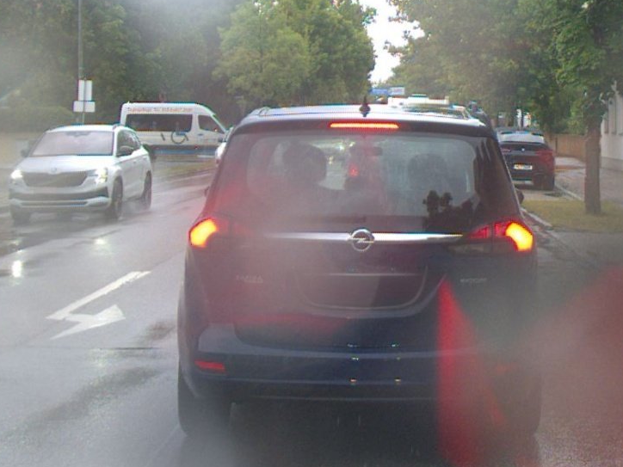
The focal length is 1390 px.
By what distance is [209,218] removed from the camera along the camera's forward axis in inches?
255

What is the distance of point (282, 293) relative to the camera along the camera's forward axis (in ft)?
20.5

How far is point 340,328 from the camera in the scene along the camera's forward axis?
626cm

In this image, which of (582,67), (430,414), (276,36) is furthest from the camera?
(276,36)

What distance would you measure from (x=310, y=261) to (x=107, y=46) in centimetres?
4643

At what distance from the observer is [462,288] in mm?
6268

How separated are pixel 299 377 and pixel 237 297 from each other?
0.45 metres

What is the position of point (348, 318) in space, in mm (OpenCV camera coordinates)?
(172, 362, 6282)

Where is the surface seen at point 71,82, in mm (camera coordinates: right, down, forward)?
(-8716, -5253, 51556)

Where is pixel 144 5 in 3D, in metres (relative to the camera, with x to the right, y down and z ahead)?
(-6.21, -8.11, 52.07)

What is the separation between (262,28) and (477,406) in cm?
6478

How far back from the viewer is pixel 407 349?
6.24 meters

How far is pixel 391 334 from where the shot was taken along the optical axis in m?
6.22

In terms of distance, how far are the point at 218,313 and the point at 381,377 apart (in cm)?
78

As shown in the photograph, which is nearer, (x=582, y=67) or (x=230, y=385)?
(x=230, y=385)

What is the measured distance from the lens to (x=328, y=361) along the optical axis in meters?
6.24

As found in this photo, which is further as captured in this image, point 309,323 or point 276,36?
point 276,36

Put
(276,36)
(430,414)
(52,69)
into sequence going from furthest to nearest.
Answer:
(276,36) > (52,69) > (430,414)

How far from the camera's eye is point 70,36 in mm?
51635

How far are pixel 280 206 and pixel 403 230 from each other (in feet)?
1.84

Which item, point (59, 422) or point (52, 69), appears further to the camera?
point (52, 69)

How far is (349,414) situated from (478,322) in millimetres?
690

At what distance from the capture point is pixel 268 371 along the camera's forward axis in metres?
6.27
